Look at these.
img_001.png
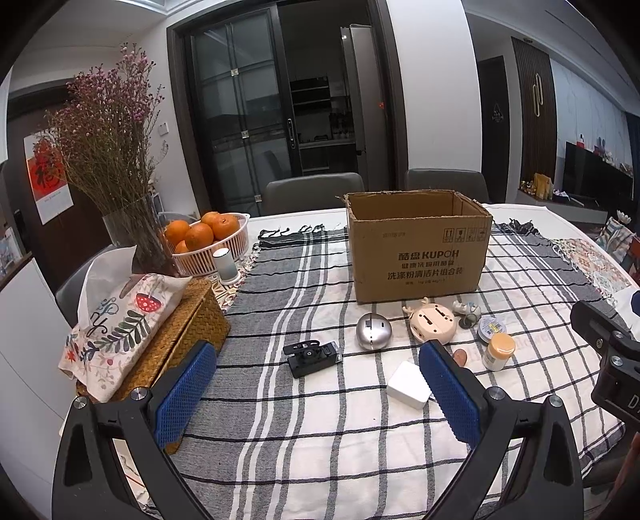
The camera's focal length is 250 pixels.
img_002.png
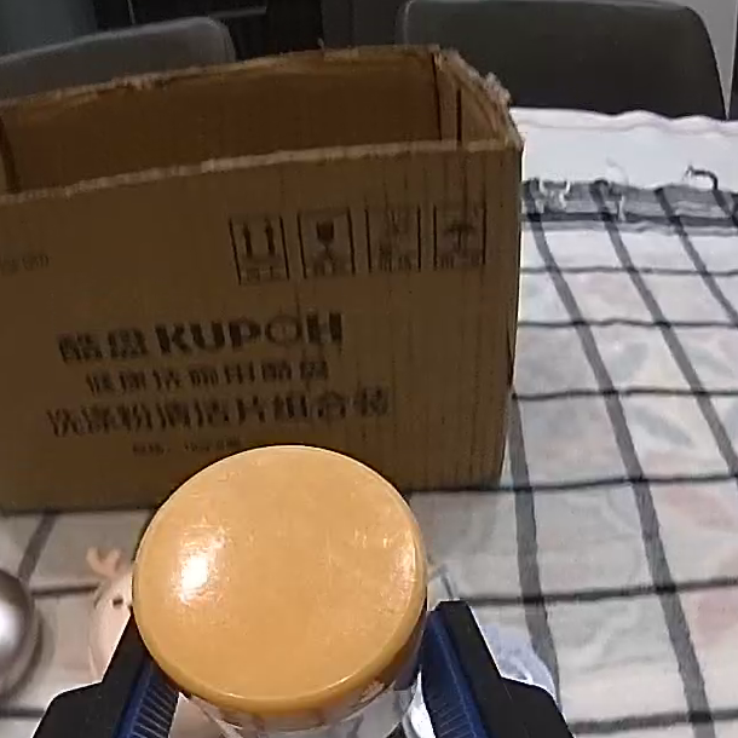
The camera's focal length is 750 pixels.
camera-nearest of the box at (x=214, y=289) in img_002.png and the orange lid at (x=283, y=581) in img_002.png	the orange lid
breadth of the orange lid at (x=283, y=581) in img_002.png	0.039 meters
